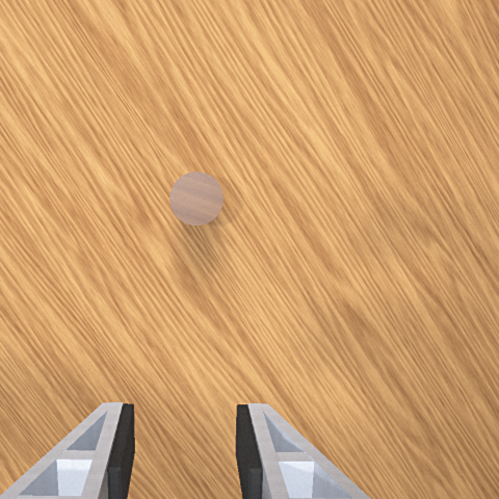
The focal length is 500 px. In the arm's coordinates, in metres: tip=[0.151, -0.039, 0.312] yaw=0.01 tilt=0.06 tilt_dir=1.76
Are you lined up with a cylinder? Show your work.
Cylinder: at (197, 199)
Where the gripper would land: (189, 234)
Error right in the picture: about 0.005 m
Error up in the picture: about 0.035 m
Picture right, in the arm's axes = (cos(yaw), sin(yaw)) = (cos(0.01), sin(0.01)) = (1.000, 0.010)
Picture up, in the arm's axes = (-sin(yaw), cos(yaw)) = (-0.010, 1.000)
Move = error right * picture right + error up * picture up = 0.005 * (1.000, 0.010) + 0.035 * (-0.010, 1.000) = (0.005, 0.035) m
Target = tip + move = (0.151, -0.039) + (0.005, 0.035) = (0.156, -0.004) m
Distance to move = sqrt(0.005^2 + 0.035^2) = 0.035 m
Lined up (within 0.02 m)? 0.035 >= 0.02, so no
